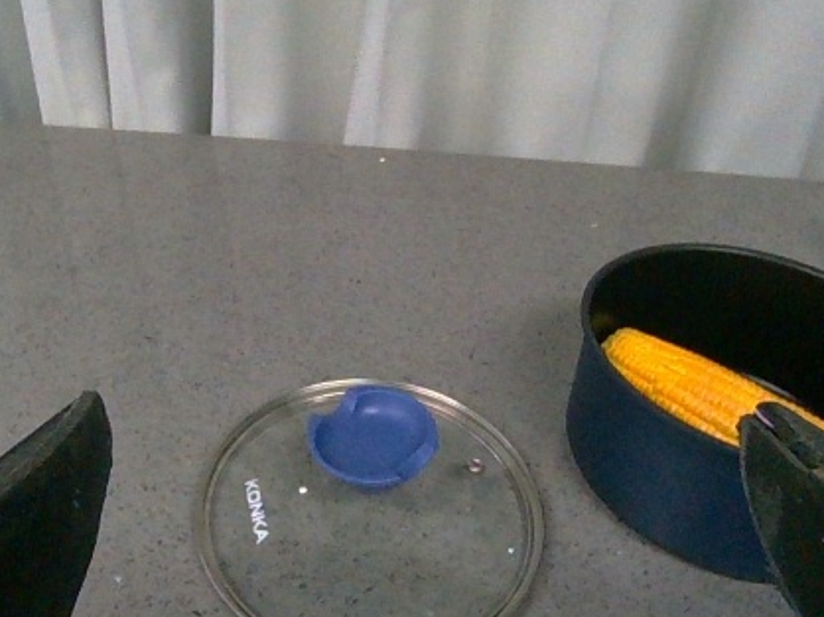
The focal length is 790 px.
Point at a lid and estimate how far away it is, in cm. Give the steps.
Position in the image: (371, 519)
Endpoints: (198, 524), (541, 524)
Size in the image = 541 - 198 = 343 px
Physical size ≈ 16.5 cm
Depth = focal length · physical size / size in the image = 790 · 16.5 / 343 = 38.0 cm
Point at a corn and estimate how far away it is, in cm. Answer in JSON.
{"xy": [698, 391], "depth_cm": 37.7}
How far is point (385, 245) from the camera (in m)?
0.605
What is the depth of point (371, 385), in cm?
46.4
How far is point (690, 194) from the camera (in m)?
0.687
